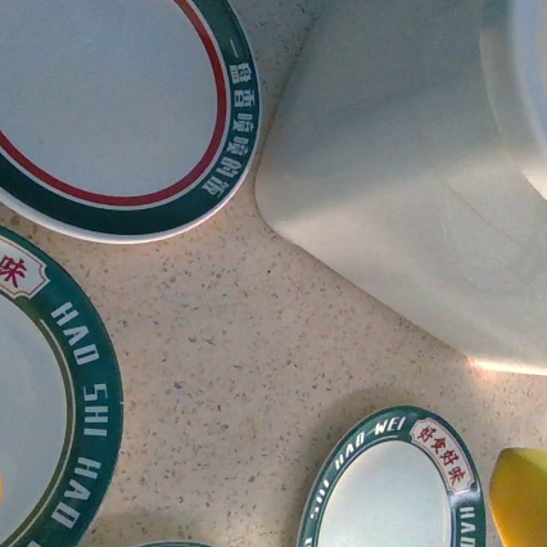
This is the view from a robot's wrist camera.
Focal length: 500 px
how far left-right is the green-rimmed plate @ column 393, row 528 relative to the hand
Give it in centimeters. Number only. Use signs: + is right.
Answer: 10.6
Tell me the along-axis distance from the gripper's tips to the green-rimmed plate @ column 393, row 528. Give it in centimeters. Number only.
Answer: 16.7
